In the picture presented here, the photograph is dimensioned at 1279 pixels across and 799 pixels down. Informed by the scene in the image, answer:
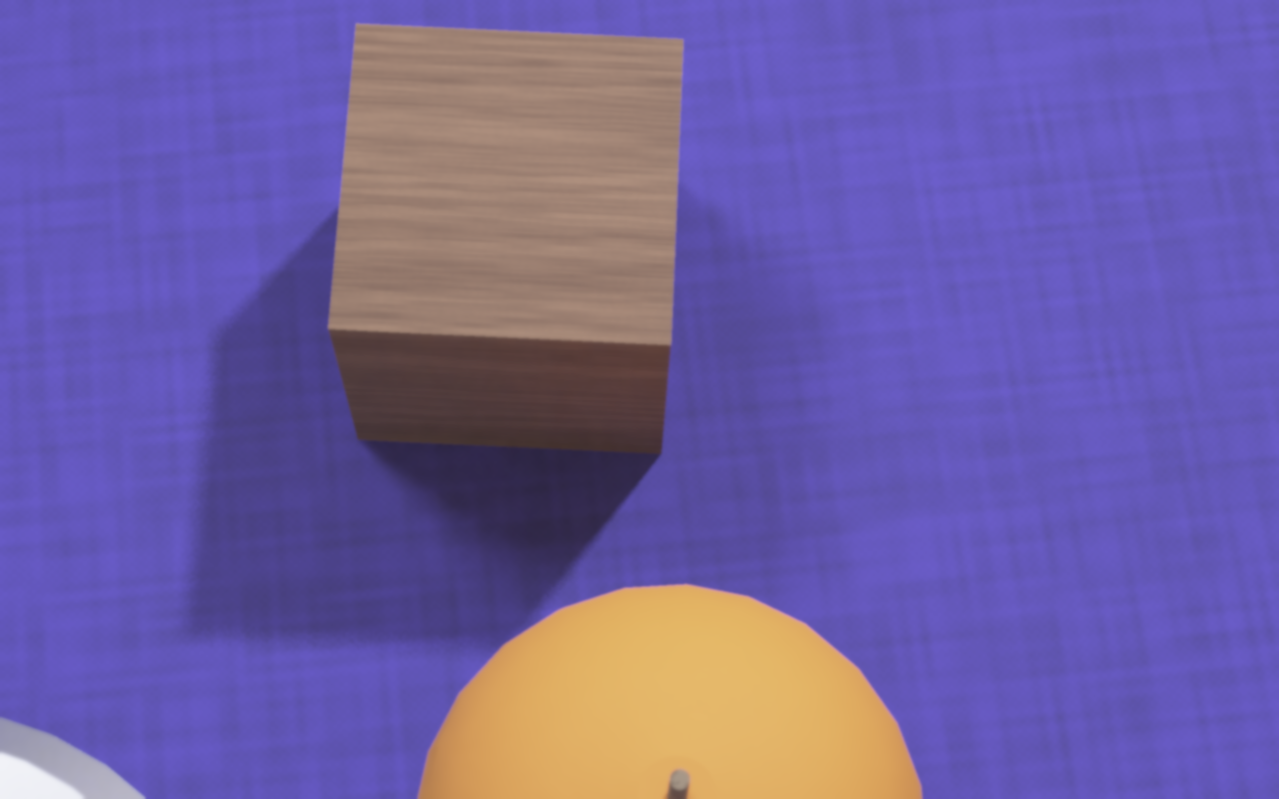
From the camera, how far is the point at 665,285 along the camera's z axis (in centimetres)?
35.0

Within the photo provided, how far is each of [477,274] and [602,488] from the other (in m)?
0.053

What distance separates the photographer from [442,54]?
14.21 inches

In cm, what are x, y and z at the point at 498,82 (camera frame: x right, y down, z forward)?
(-2.0, -4.5, 36.0)

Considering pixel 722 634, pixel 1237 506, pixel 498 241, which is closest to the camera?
pixel 722 634

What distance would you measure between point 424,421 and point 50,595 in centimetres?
6.2

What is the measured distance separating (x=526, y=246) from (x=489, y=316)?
0.038 feet

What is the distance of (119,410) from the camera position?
392mm

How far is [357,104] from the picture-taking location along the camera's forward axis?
358 millimetres

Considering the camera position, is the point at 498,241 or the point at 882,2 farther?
the point at 882,2

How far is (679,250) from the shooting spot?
40.3cm

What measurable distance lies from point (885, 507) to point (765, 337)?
3.3 centimetres

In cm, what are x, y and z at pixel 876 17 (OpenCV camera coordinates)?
(3.9, -6.3, 41.7)

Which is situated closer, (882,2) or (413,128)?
(413,128)

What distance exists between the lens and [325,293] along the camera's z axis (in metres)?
0.399

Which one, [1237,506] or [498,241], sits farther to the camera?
[1237,506]

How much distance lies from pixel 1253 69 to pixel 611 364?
13.1 centimetres

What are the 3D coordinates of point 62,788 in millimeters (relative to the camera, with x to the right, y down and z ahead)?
(-60, 40, 261)

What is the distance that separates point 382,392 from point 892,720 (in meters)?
0.090

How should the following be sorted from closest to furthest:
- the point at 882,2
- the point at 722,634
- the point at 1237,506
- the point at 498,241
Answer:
the point at 722,634, the point at 498,241, the point at 1237,506, the point at 882,2

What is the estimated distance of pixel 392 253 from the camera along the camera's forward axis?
0.350 meters

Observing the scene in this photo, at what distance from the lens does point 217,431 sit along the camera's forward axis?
0.391m

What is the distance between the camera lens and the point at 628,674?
0.318m
